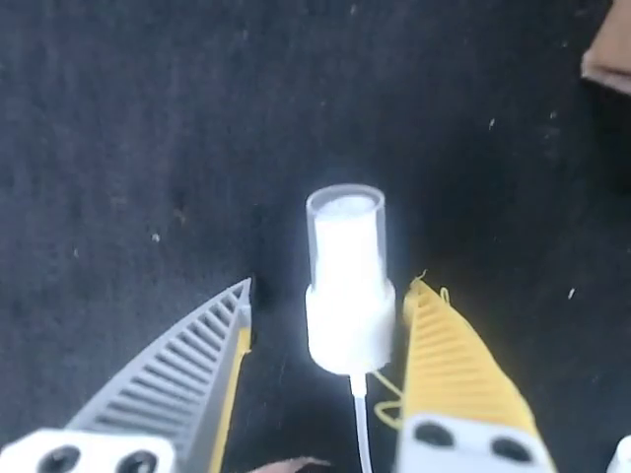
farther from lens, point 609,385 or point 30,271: point 609,385
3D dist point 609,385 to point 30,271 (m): 0.18
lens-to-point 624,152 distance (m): 0.11
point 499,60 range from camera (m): 0.10
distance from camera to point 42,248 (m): 0.12
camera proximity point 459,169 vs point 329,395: point 459,169
